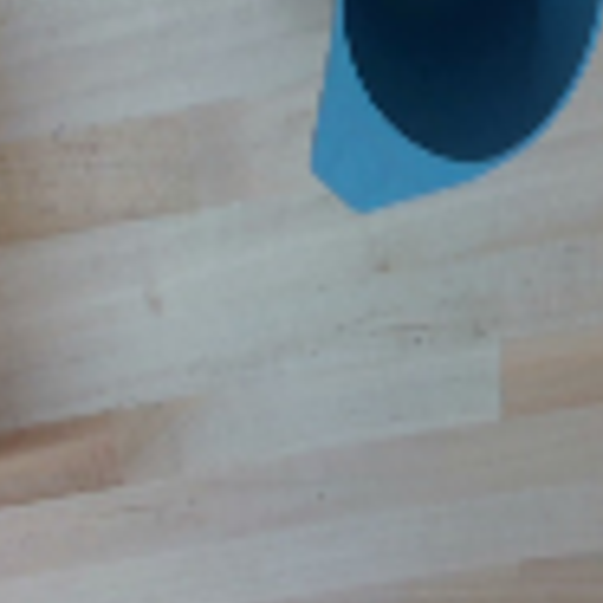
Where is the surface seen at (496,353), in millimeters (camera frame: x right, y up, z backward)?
(96, -19, -392)

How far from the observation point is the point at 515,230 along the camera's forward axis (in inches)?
14.39

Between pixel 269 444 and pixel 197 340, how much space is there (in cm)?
5.8

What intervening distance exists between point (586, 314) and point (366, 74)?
184mm

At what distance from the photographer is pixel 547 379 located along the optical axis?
0.40 metres

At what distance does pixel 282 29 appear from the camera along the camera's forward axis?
0.33 metres

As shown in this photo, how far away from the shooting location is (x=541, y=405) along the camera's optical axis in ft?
1.32

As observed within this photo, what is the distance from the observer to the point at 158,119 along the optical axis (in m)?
0.35

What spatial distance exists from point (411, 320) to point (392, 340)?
0.040 ft

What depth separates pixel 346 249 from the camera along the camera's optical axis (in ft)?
1.22

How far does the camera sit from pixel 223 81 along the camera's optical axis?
0.34 metres

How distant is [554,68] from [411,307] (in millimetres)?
149

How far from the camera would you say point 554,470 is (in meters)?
0.42

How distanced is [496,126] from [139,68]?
0.527 feet

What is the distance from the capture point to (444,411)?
1.330ft

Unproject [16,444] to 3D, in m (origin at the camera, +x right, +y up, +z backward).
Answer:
(-0.144, -0.054, -0.416)

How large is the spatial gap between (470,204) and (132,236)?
15.5cm

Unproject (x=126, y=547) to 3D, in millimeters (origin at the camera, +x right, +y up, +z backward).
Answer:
(-94, -99, -442)

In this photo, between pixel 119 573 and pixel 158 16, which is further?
pixel 119 573
